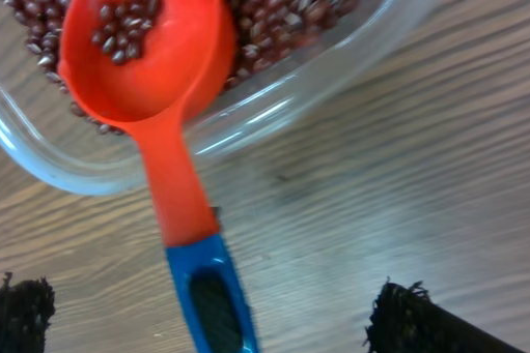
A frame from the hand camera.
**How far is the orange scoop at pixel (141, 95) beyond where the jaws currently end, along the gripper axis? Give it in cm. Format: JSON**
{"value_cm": 6.2}

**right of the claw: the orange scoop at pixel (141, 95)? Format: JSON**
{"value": false}

